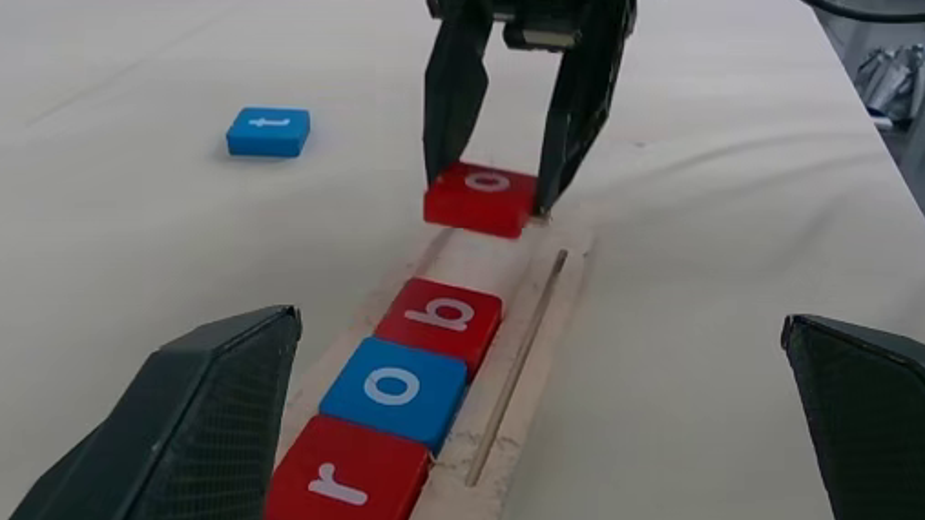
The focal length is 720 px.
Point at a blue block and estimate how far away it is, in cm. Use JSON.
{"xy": [402, 391], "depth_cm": 18.0}
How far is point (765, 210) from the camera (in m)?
0.29
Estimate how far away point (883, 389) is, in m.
0.08
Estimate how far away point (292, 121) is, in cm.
31.4
